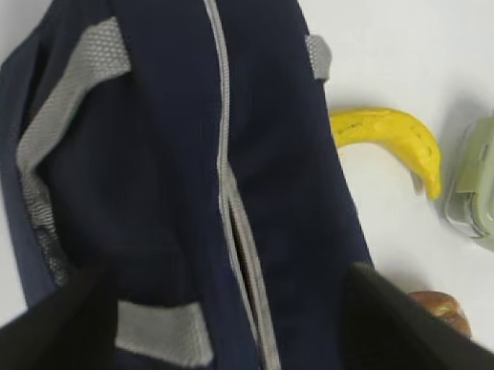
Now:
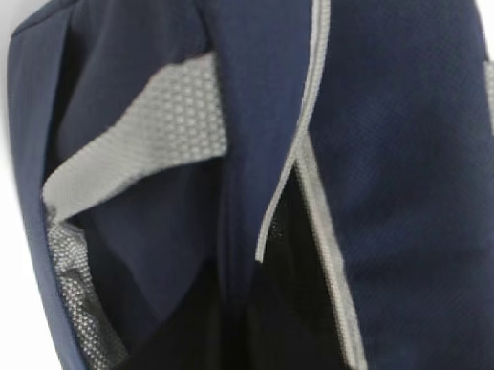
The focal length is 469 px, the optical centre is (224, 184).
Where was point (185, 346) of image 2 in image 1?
on the gripper
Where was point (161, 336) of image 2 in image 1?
on the gripper
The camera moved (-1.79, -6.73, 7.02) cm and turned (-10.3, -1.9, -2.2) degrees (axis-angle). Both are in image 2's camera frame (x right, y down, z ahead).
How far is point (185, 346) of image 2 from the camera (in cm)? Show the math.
Same point in image 1: it moves with the camera, so can't triangulate
Depth by eye ≈ 7.7 cm
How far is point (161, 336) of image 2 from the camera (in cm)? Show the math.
Same point in image 1: it moves with the camera, so can't triangulate
Depth by eye ≈ 8.1 cm
